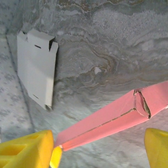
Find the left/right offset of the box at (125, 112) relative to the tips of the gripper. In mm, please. 25 mm to the right
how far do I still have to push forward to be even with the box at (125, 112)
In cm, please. 3.5 cm
